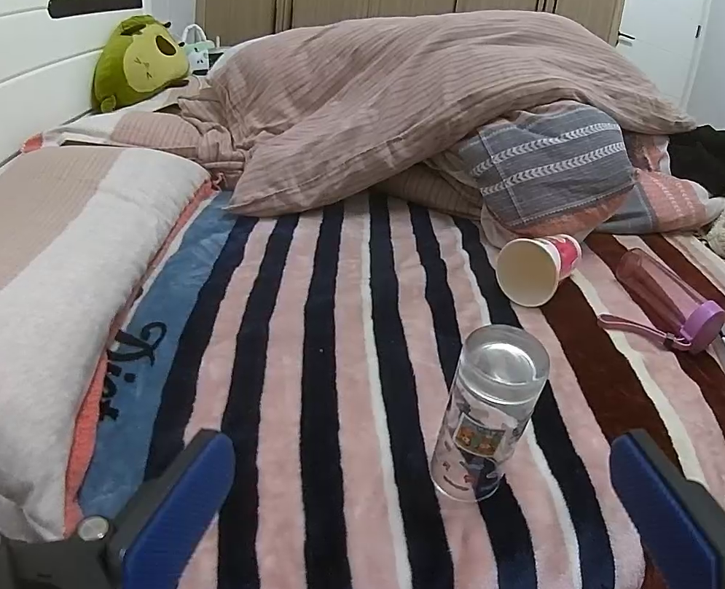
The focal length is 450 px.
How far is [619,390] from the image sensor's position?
0.400m

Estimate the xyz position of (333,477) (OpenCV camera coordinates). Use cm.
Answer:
(-2.6, 14.2, 33.1)

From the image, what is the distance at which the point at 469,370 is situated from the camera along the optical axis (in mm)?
266

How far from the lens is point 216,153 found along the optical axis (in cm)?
76.4

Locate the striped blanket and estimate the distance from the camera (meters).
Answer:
(314,391), 0.402 meters

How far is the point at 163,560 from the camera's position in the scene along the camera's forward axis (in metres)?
0.076

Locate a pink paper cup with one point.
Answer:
(536,263)

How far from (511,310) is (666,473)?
17.50 inches

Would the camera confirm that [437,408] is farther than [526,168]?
No

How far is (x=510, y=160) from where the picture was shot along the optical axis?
610 millimetres

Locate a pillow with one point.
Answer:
[9,303]

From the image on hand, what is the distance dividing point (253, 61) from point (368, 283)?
57.0 centimetres

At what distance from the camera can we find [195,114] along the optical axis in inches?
33.24

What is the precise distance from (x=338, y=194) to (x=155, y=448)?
19.03 inches

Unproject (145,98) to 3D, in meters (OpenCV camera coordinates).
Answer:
(-0.587, -0.510, 1.001)

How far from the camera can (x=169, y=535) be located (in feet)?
0.263

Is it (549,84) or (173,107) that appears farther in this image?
(173,107)

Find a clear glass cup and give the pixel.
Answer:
(484, 412)

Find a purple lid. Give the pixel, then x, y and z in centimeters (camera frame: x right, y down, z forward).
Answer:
[704,327], at (41.0, 3.9, 42.4)

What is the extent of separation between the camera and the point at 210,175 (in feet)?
2.517

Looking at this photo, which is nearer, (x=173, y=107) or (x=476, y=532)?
(x=476, y=532)

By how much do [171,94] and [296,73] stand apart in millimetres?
473

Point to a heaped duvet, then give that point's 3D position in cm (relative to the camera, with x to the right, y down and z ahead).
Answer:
[424,98], at (9.2, -31.2, 66.1)
